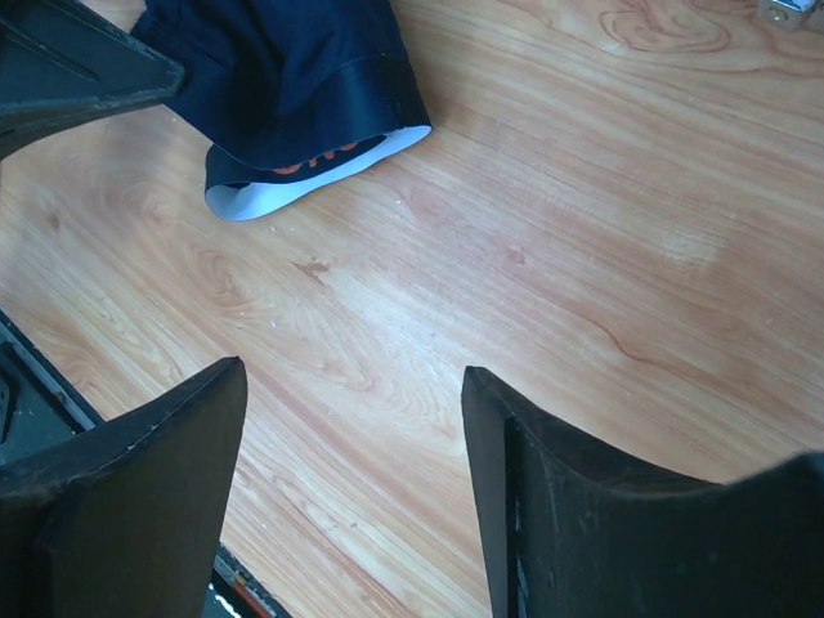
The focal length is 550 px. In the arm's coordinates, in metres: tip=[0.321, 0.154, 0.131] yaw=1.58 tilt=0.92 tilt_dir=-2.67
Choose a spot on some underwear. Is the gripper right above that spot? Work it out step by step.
Underwear: pixel (298, 95)
Going straight down, the gripper lands at: (496, 325)
Error right in the picture: about -0.081 m
Error up in the picture: about 0.105 m
Picture right, in the arm's axes = (cos(yaw), sin(yaw)) = (cos(1.58), sin(1.58)) = (-0.009, 1.000)
Picture up, in the arm's axes = (-sin(yaw), cos(yaw)) = (-1.000, -0.009)
Move = error right * picture right + error up * picture up = -0.081 * (-0.009, 1.000) + 0.105 * (-1.000, -0.009) = (-0.104, -0.082) m
Goal = tip + move = (0.321, 0.154) + (-0.104, -0.082) = (0.217, 0.072) m
Distance to move = sqrt((-0.104)^2 + (-0.082)^2) = 0.132 m
Lined up (within 0.02 m)? 0.132 >= 0.02, so no
